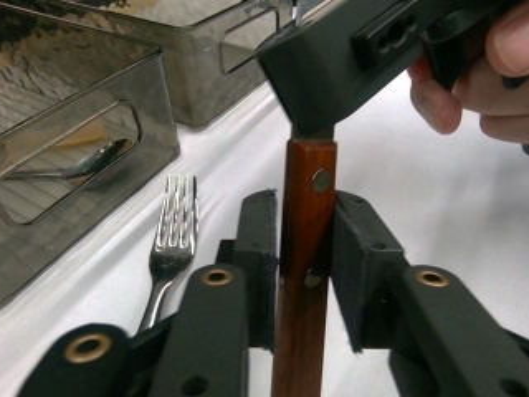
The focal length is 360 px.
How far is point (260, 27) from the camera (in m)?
0.29
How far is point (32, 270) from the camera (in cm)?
18.3
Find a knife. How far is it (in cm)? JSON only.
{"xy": [301, 248], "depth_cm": 9.0}
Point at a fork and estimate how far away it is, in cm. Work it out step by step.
Location: (171, 248)
Edge pixels: (152, 250), (193, 258)
Size in pixels = sqrt((193 - 152)^2 + (258 - 250)^2) = 42 px
True size ≈ 2.4 cm
Depth = focal length * true size / size in pixels = 360 * 2.4 / 42 = 20.6 cm
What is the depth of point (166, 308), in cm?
17.7
